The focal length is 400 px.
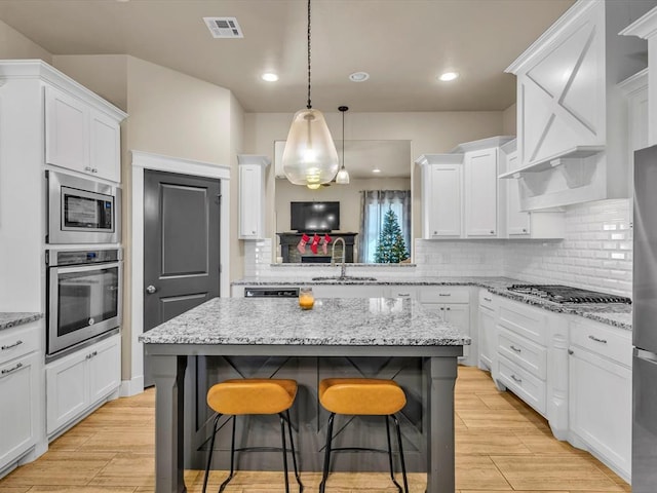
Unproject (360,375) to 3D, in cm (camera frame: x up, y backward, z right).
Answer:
(-69, -214, 17)

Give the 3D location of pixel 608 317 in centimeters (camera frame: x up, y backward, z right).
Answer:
(-40, -221, 155)

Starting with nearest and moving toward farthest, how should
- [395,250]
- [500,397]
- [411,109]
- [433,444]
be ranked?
1. [433,444]
2. [500,397]
3. [411,109]
4. [395,250]

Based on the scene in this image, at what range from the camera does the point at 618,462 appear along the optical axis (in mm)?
2117

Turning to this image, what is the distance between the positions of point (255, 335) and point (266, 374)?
478 millimetres

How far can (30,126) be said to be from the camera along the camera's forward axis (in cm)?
250

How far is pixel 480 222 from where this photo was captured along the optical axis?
431 centimetres

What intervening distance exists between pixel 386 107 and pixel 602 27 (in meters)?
2.66

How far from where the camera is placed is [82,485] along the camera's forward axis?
7.09 ft

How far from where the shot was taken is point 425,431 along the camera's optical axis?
82.7 inches

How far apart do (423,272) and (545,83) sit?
2.60 meters

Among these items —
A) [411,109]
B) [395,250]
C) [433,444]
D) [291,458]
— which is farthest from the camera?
[395,250]

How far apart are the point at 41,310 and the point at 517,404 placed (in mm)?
3532

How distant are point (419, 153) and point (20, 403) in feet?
14.4

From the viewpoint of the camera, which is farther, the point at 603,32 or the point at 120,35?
the point at 120,35

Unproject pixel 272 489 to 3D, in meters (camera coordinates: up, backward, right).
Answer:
(-1.28, -2.10, -0.29)

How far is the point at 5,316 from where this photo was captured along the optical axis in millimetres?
2340

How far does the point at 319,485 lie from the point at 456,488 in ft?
2.41

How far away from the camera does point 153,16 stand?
290cm

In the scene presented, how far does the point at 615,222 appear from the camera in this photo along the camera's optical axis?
9.50 feet

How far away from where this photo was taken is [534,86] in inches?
114

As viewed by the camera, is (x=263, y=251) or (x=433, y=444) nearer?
(x=433, y=444)
